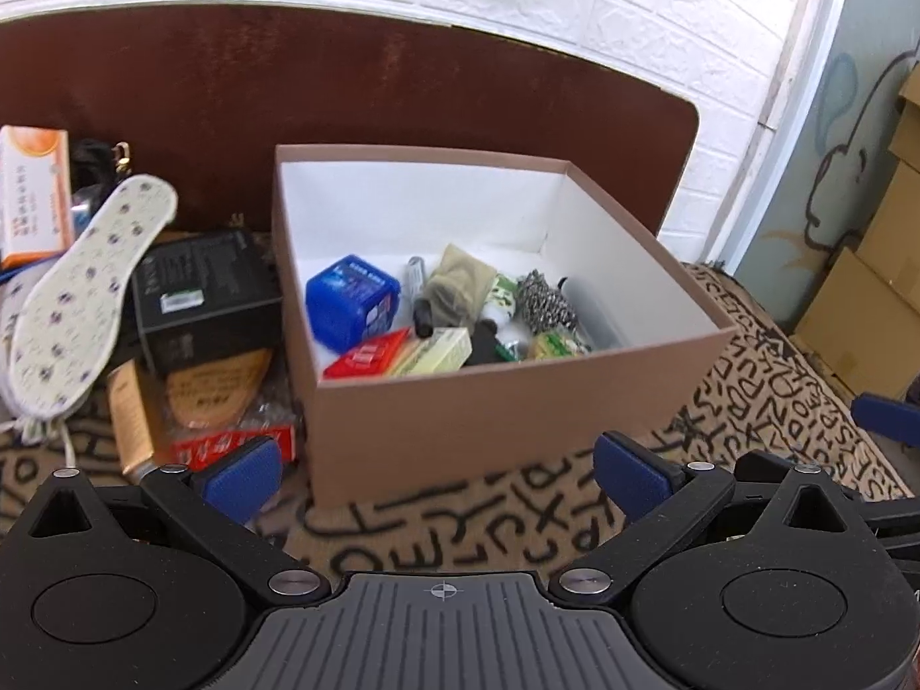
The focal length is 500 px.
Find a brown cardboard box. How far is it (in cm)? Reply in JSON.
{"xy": [486, 420], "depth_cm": 26.7}
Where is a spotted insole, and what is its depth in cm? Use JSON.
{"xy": [87, 294], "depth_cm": 28.3}
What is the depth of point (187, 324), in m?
0.29
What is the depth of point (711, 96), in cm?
58.5
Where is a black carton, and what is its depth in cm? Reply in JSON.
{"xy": [206, 294], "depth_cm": 31.1}
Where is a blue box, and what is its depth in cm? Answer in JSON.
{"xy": [353, 301], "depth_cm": 35.3}
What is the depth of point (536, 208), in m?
0.52
